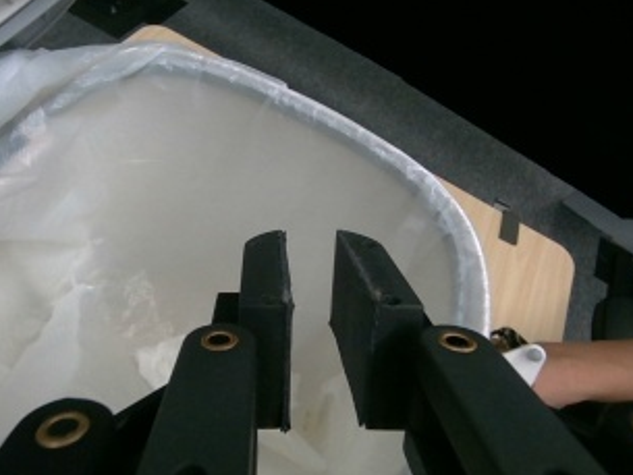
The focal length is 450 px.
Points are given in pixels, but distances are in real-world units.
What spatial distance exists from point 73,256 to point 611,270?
1597mm

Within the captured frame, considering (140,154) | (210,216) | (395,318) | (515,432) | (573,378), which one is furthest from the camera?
(573,378)

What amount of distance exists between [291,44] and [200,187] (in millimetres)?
1421

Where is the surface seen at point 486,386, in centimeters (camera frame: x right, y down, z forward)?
(2.3, 2.0, 6.3)

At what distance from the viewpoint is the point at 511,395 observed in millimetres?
62

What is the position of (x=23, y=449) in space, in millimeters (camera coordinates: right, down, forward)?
(-35, 25, 50)

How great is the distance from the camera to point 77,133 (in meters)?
0.193

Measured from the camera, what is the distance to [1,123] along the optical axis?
0.493ft

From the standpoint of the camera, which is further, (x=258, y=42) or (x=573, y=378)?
(x=258, y=42)

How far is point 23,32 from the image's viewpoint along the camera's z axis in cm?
15.9

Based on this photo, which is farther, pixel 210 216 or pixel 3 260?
pixel 210 216

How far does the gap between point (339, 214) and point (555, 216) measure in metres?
1.437

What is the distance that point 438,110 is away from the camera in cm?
155.9

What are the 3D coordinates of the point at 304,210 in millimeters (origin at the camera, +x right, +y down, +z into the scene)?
(-7, -14, 240)

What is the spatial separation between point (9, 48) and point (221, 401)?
0.566 feet

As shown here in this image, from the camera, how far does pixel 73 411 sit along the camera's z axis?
5.6 cm

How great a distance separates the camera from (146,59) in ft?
0.633

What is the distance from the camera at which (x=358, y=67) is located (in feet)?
5.100

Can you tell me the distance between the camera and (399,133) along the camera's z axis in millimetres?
1451

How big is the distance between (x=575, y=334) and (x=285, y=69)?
114.4cm

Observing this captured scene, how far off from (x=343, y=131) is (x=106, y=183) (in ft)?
0.408

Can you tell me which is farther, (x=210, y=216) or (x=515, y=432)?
(x=210, y=216)

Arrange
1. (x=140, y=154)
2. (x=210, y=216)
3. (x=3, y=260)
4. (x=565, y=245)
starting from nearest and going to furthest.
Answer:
(x=3, y=260), (x=140, y=154), (x=210, y=216), (x=565, y=245)
